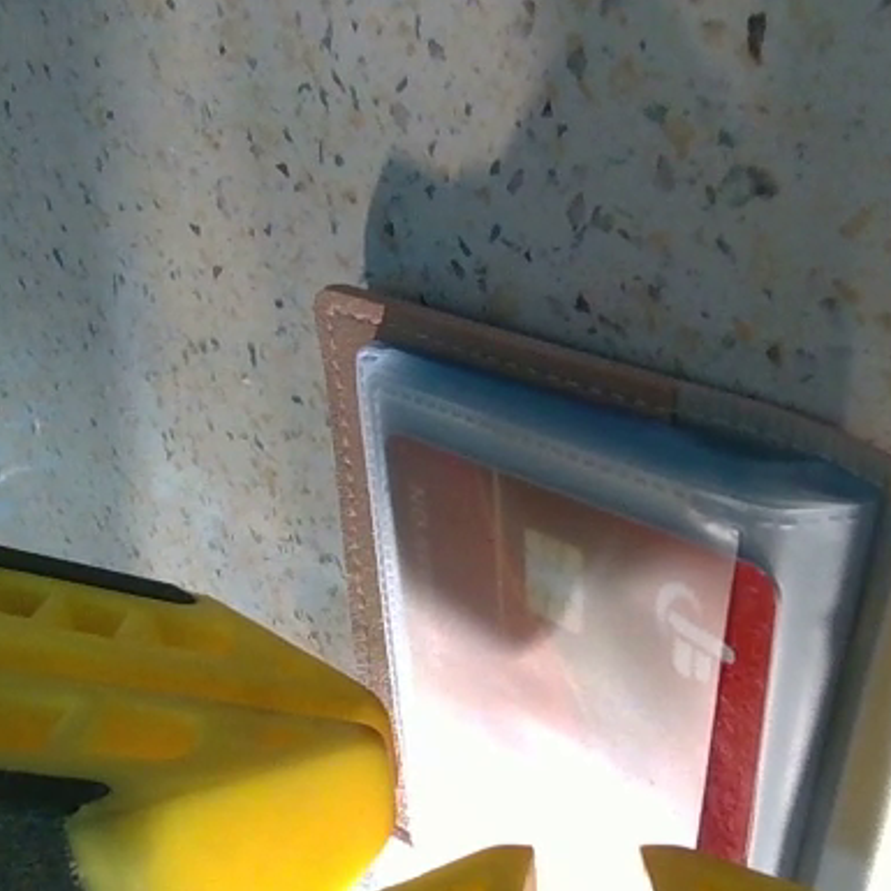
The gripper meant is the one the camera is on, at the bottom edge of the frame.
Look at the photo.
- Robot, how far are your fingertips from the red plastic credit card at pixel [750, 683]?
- 0.027 m.
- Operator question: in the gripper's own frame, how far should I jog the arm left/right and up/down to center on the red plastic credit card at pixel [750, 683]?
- 0.016 m to the right, 0.021 m up.
